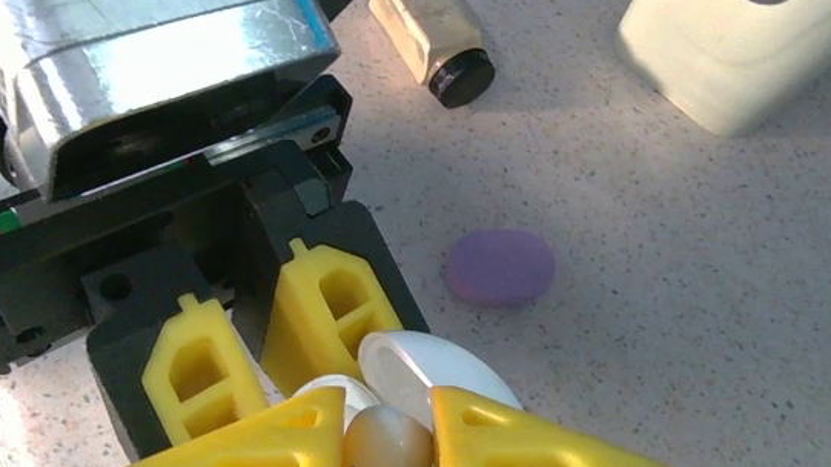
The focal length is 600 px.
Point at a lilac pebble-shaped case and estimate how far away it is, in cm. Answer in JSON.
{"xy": [498, 268], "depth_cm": 33.1}
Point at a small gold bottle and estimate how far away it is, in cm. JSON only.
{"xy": [427, 28], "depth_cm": 38.1}
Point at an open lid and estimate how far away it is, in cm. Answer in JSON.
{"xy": [447, 366], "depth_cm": 10.9}
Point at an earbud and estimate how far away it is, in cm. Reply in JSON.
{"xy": [387, 458], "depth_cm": 8.3}
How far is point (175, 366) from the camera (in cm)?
11.7
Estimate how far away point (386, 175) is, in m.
0.379
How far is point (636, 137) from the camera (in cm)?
40.8
